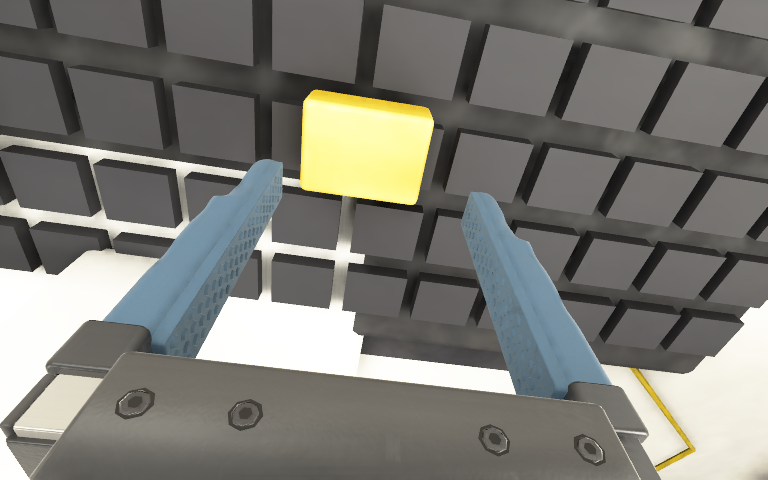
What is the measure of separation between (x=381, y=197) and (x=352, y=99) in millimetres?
49

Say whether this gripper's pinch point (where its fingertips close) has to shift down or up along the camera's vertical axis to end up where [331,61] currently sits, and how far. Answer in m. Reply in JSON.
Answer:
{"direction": "up", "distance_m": 0.065}

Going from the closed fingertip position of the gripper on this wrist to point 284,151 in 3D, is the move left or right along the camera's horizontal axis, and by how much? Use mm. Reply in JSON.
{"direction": "left", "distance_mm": 50}

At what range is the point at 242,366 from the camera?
61 millimetres

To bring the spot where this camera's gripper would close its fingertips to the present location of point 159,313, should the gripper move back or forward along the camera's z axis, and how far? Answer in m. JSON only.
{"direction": "back", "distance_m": 0.087}

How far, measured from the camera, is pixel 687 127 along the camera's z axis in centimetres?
19.7

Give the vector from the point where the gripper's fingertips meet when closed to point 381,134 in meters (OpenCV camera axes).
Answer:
(0.003, -0.028, 0.008)

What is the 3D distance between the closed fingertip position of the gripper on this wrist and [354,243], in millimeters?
74

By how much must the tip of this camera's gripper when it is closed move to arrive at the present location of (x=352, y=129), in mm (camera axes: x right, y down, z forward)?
(-11, -30, 6)

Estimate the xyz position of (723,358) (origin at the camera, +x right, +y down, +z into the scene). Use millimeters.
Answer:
(305, 107, 341)

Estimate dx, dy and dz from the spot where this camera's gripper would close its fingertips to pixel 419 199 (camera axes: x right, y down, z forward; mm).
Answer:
(25, -4, 64)

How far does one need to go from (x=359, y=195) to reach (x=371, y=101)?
0.045 meters

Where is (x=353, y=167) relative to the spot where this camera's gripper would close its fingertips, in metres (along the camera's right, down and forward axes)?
(-0.011, -0.015, 0.016)

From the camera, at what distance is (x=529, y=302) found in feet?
0.345

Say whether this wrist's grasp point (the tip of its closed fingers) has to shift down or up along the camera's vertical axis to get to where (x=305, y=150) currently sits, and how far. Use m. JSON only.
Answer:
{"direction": "up", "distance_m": 0.022}

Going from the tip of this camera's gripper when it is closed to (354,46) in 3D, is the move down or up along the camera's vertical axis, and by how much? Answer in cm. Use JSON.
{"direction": "up", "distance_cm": 7.0}

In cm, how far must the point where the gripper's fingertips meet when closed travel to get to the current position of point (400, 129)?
3.3

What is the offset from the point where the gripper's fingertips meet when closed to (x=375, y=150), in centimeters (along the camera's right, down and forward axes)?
(0.0, -2.2, 1.2)

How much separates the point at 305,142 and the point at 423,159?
5.6 centimetres

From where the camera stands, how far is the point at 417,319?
271 millimetres
